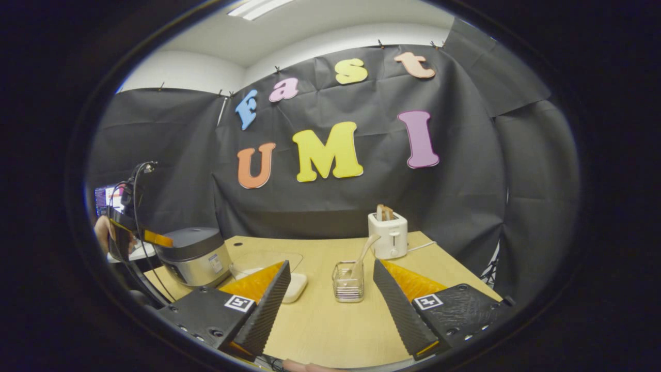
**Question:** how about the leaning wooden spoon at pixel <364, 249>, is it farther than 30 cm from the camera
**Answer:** Yes

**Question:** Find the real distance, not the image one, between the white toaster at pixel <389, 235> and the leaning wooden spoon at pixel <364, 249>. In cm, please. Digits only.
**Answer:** 16.6

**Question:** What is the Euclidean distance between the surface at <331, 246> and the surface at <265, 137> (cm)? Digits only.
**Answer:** 85.6

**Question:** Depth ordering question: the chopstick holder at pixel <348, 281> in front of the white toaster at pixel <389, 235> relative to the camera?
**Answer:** Yes

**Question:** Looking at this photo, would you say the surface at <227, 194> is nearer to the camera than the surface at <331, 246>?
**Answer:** No

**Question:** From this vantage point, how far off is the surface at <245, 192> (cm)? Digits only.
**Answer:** 98.8

